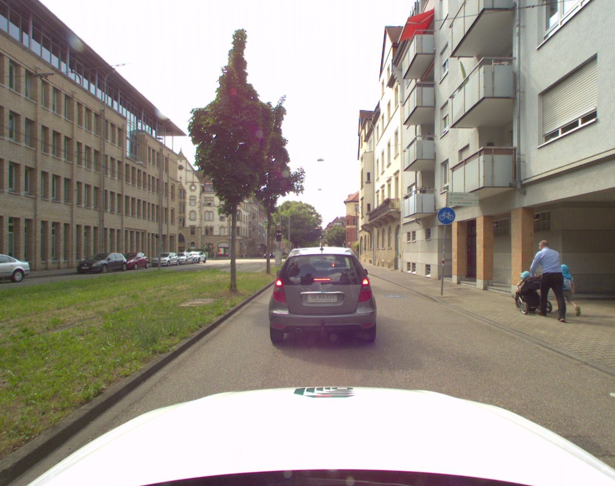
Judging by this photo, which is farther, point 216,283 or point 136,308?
point 216,283

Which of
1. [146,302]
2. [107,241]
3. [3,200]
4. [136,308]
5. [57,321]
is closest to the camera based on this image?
[57,321]

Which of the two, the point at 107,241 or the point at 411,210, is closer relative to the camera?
the point at 411,210

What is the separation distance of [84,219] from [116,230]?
17.7 feet

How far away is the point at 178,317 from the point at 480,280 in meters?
11.5

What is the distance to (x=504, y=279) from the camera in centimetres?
1449

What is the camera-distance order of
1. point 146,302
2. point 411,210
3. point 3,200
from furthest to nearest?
point 3,200, point 411,210, point 146,302

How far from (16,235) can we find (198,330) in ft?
81.7

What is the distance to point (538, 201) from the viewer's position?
33.4 feet

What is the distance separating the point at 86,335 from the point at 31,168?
83.7ft

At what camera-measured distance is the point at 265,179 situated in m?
20.5

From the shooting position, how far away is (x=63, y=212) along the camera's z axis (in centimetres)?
2886

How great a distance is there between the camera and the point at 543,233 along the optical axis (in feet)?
39.4

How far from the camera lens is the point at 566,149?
9046 millimetres

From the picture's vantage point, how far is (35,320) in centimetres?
795

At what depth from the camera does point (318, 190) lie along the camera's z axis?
4503 centimetres

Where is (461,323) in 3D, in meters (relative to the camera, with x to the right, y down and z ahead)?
(3.34, 1.71, 7.65)

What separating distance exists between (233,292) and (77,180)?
25.7 meters

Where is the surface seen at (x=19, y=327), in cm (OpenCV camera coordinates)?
(-558, 162, 717)

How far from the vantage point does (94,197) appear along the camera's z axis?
1312 inches

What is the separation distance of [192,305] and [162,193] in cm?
4172

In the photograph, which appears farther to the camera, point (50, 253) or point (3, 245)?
point (50, 253)

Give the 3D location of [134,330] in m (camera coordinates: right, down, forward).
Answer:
(-2.97, 1.51, 6.33)
